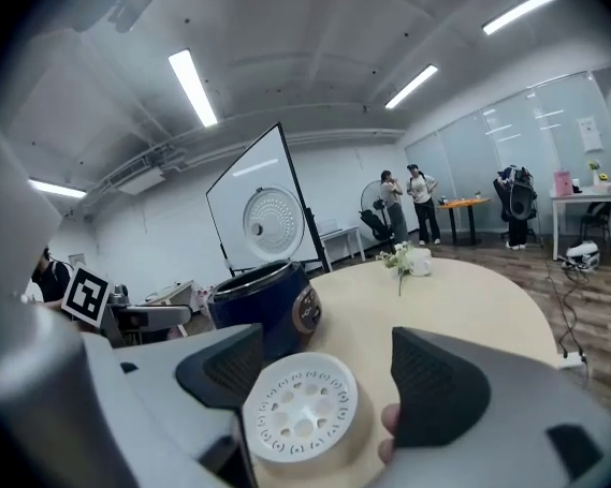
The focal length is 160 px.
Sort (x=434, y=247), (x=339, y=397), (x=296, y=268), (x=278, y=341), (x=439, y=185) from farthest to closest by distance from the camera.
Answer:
1. (x=439, y=185)
2. (x=434, y=247)
3. (x=296, y=268)
4. (x=278, y=341)
5. (x=339, y=397)

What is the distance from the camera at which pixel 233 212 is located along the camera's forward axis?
133.8 cm

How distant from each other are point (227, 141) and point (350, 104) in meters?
2.368

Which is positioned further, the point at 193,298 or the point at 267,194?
the point at 193,298

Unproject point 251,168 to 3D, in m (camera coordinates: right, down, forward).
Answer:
(-0.382, -0.522, 1.067)

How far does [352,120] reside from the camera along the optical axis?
10.116ft

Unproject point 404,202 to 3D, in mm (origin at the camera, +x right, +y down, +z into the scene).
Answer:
(2451, -1082, 3537)

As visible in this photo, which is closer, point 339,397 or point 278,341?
point 339,397

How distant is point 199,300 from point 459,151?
5.854 m

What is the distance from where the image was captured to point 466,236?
2.206 metres

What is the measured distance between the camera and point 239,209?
4.160 feet

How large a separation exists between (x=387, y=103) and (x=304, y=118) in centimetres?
167.2

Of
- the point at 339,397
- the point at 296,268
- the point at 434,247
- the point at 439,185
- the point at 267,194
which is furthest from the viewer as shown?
the point at 439,185

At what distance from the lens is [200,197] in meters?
2.906

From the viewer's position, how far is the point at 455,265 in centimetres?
46.4

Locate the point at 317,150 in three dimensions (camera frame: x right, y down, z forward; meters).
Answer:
(0.215, -2.032, 3.242)

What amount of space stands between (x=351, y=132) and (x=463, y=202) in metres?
2.513

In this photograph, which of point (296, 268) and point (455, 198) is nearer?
point (296, 268)

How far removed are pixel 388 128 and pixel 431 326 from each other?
458.0 centimetres

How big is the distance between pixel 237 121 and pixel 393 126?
3.602 m

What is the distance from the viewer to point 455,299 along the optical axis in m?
0.314

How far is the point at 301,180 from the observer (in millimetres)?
3221

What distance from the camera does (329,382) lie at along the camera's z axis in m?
0.247
